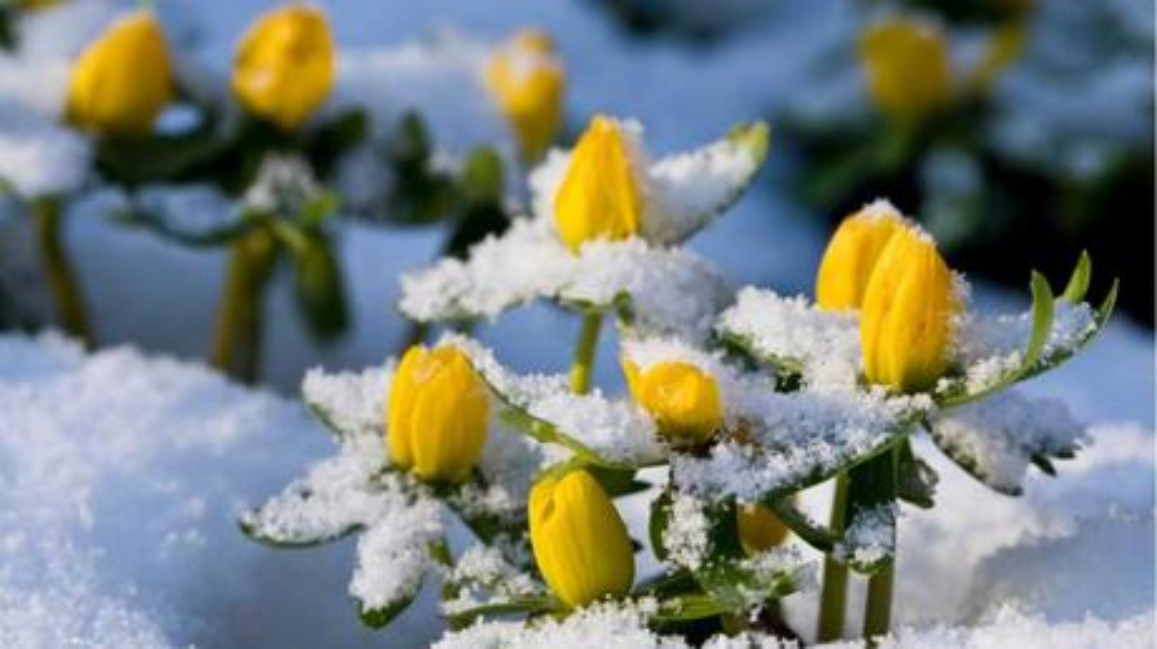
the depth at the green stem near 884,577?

370 mm.

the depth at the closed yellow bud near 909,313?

353 mm.

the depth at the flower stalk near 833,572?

373 mm.

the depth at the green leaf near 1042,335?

345 mm.

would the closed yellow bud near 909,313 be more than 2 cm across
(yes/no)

No.

